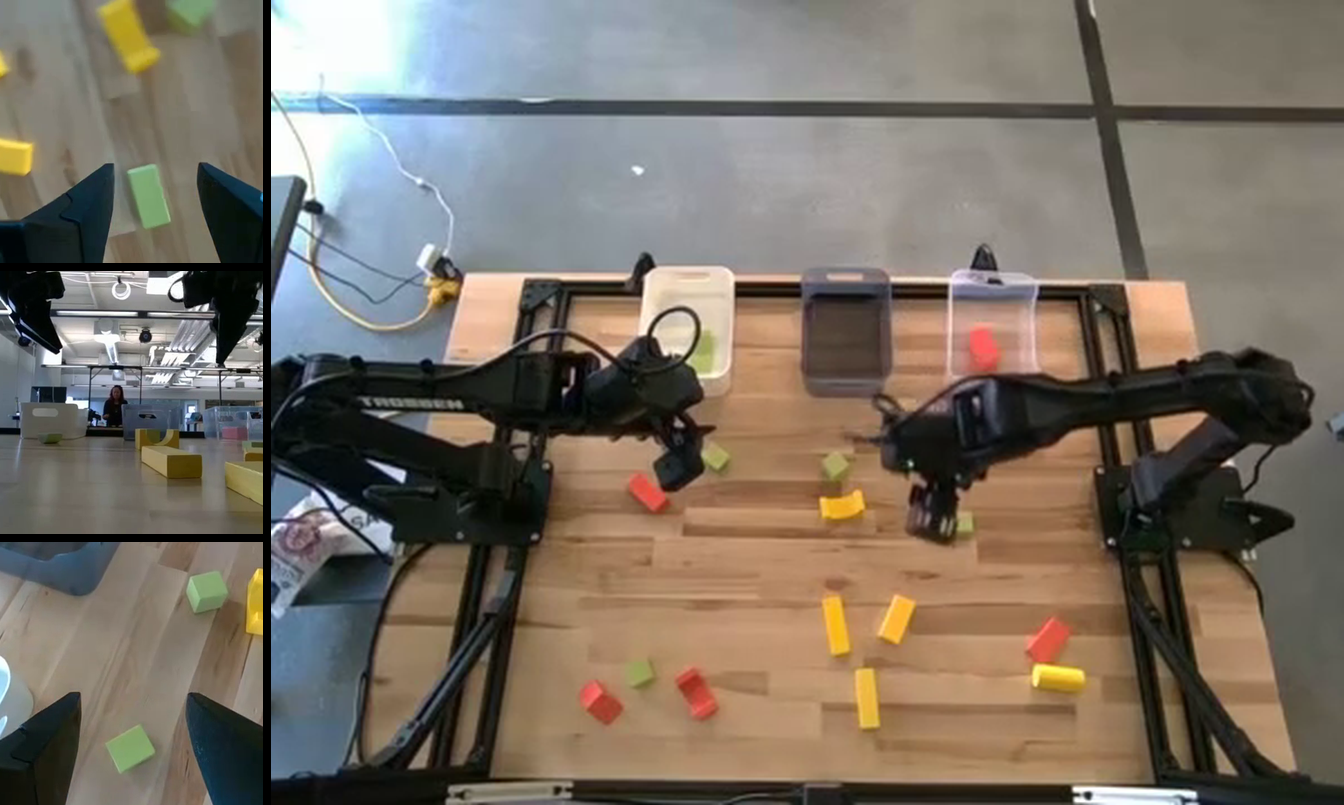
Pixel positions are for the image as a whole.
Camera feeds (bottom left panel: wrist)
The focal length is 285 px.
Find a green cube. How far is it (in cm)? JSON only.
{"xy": [129, 748], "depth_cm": 25.2}
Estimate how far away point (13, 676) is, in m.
0.227
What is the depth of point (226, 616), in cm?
30.8
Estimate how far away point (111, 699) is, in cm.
28.6
